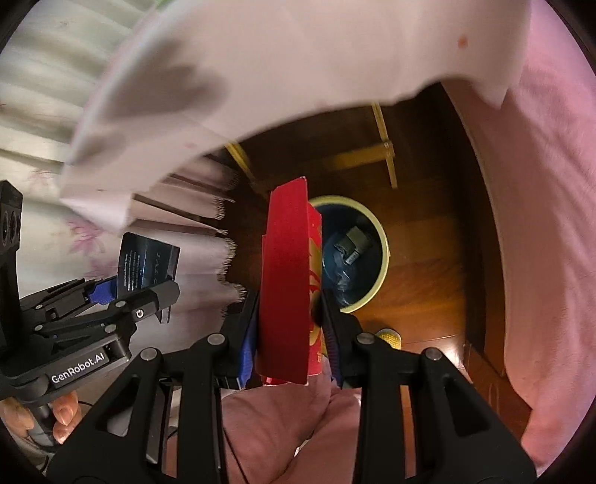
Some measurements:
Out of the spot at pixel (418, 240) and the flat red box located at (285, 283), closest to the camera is the flat red box located at (285, 283).
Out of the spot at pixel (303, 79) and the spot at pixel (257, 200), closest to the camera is the spot at pixel (303, 79).
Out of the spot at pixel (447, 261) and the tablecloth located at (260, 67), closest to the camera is the tablecloth located at (260, 67).
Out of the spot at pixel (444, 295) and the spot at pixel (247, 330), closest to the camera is the spot at pixel (247, 330).
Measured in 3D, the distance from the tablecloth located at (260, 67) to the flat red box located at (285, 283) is 13.6 centimeters.
